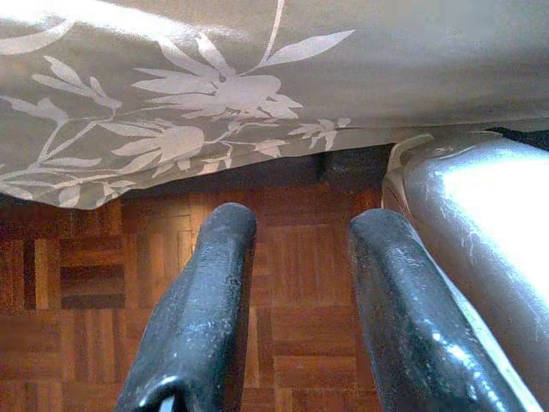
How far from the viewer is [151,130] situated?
25.5 cm

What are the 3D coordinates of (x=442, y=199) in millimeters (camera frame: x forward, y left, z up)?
(165, -78, 3)

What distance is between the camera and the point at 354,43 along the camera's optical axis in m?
0.17

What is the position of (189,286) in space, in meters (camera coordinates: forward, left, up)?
(0.063, 0.016, -0.015)

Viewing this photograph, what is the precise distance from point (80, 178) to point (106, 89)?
0.13 m

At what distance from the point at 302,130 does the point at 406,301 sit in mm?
226

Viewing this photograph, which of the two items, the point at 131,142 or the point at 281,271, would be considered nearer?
the point at 131,142

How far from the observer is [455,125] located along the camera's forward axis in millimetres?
259

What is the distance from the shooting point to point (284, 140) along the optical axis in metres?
0.30

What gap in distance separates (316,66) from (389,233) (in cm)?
12.7

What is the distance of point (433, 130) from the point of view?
0.27 metres

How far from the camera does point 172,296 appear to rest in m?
0.06

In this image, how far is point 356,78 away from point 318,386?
555mm

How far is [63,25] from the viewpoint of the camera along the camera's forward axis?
0.16 m

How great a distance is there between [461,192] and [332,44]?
9.1 centimetres

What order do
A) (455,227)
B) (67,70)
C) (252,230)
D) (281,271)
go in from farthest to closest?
(281,271), (67,70), (455,227), (252,230)

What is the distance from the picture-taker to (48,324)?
2.223 ft

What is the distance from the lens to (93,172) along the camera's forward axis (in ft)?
0.96

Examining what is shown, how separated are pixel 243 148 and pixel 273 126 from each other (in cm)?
5.5

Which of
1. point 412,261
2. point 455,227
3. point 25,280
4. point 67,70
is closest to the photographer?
point 412,261

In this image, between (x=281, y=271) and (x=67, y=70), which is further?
(x=281, y=271)

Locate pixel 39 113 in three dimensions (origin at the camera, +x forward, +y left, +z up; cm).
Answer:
(21.6, 14.6, 5.6)

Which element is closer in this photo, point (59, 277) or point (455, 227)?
point (455, 227)
